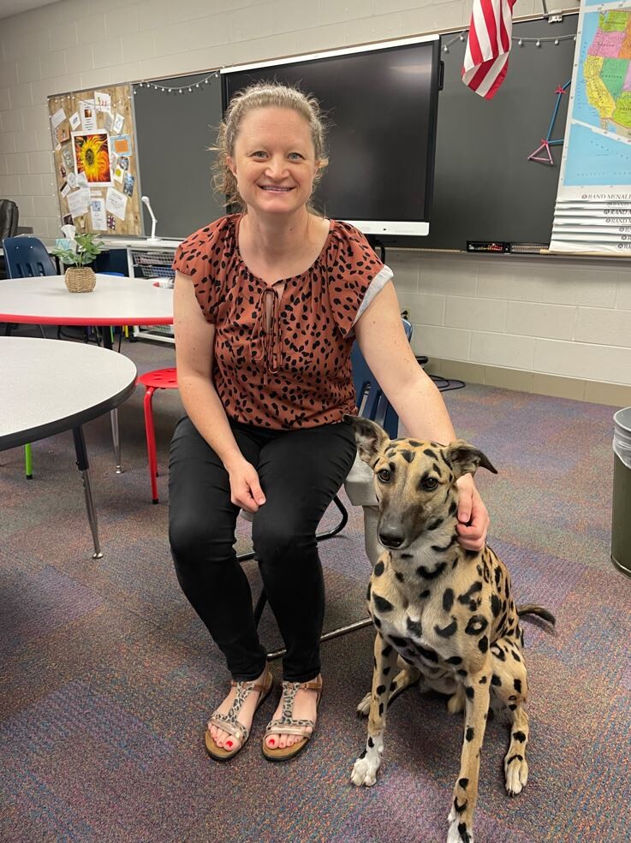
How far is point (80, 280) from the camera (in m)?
2.89
